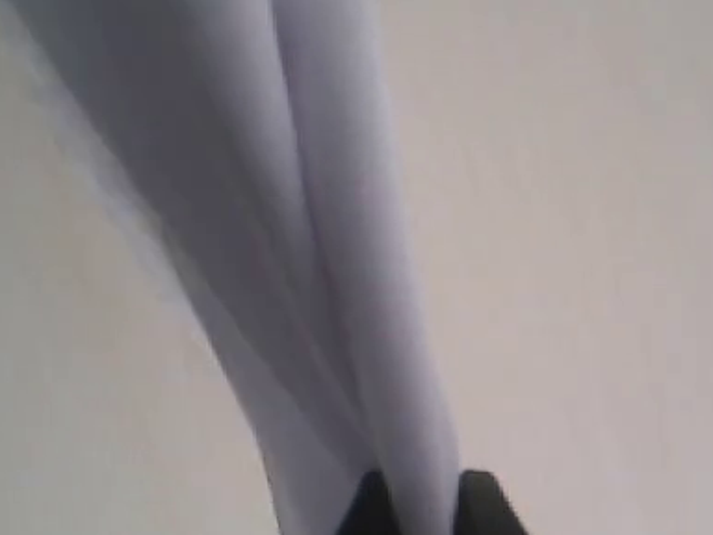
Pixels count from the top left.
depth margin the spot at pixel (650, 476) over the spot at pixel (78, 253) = 68mm
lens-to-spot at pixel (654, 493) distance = 394mm
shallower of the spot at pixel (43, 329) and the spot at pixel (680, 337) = the spot at pixel (43, 329)
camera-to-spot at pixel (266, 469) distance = 350mm
